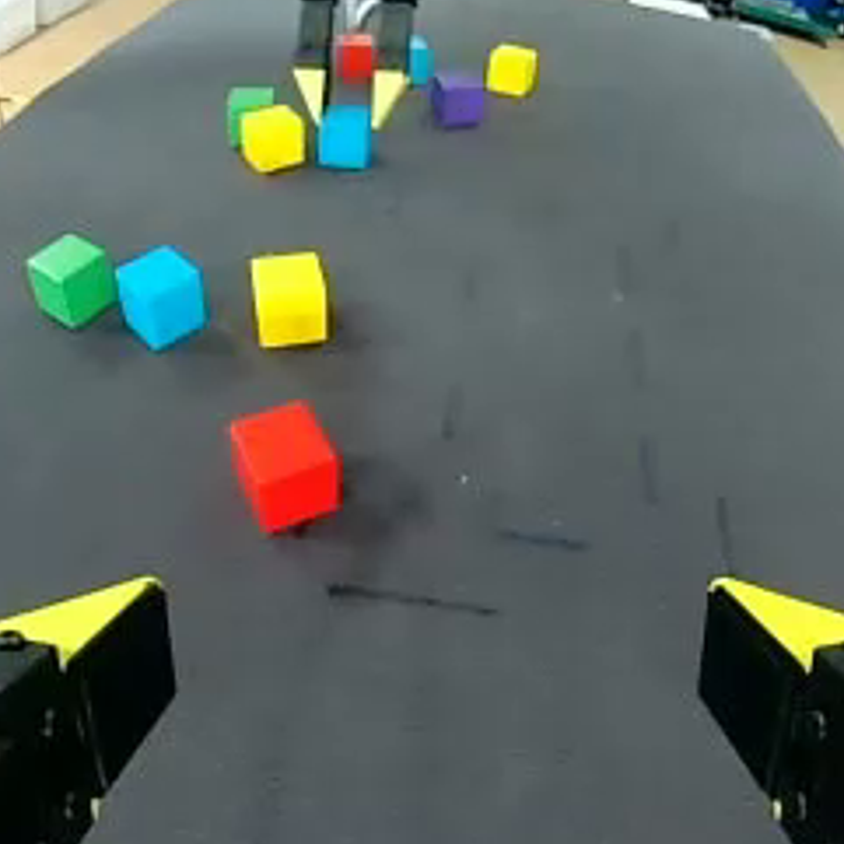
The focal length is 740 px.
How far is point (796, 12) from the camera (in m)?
3.595
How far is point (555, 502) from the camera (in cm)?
28.0
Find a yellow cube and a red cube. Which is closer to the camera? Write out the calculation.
Yellow cube: at (288, 285), depth ≈ 31.7 cm
Red cube: at (288, 464), depth ≈ 24.4 cm
Compare the depths: 24.4 < 31.7
Closer to the camera: red cube
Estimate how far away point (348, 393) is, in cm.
31.3
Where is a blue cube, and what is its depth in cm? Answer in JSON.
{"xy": [166, 306], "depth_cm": 31.0}
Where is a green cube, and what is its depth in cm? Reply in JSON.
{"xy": [71, 278], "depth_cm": 30.9}
